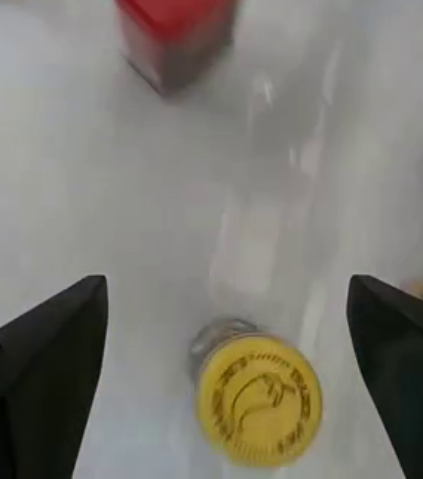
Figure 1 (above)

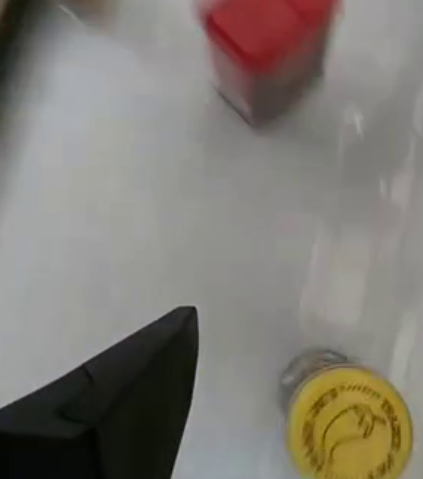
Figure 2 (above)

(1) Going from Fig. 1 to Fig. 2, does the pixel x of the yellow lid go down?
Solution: no
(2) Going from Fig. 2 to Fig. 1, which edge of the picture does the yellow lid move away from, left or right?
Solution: right
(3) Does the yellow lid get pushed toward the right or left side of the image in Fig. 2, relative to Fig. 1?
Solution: right
